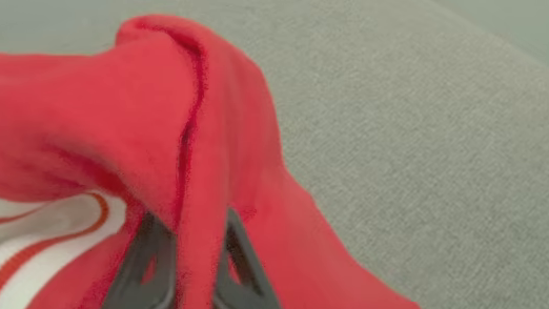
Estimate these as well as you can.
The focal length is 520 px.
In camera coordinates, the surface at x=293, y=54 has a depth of 40.3 cm.
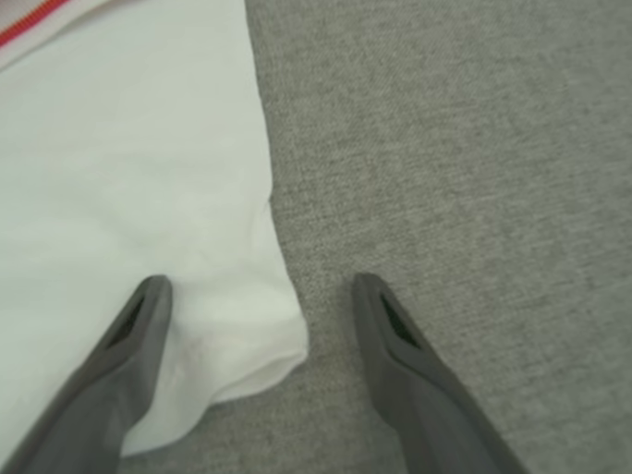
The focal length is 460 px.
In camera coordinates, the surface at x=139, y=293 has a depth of 8.7 cm.
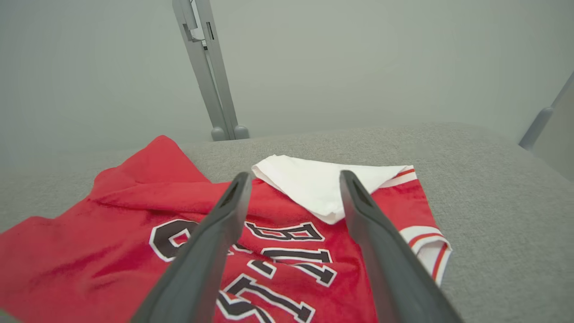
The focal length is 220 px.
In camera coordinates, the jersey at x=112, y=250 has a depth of 17.0 cm.
